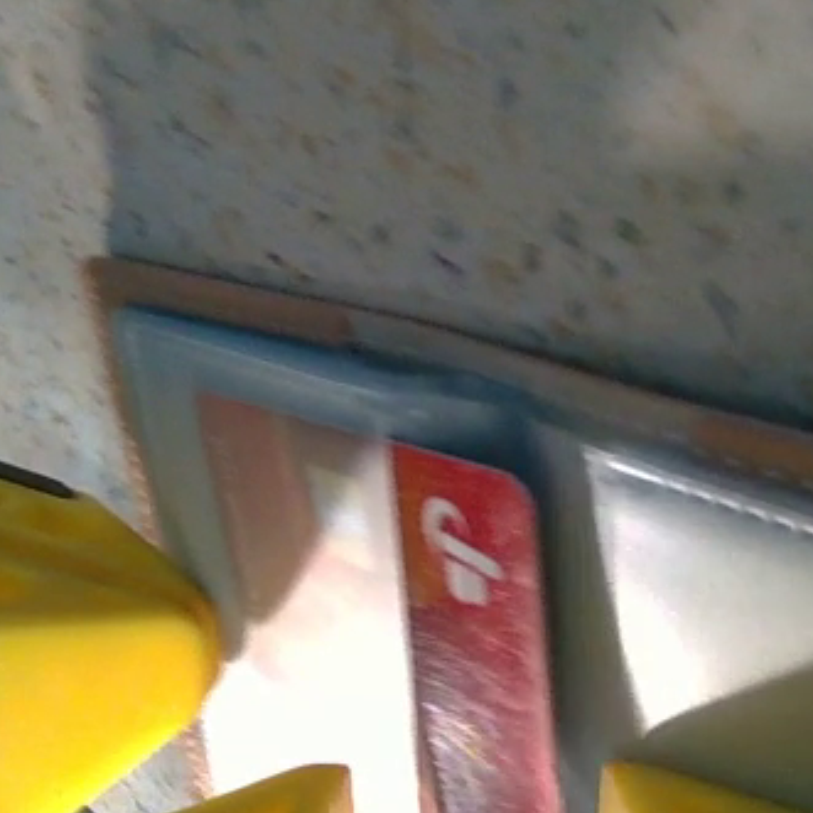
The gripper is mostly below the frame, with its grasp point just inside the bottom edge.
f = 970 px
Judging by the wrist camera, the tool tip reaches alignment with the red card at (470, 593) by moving up.
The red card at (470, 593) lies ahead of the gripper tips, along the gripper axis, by 1.1 centimeters.
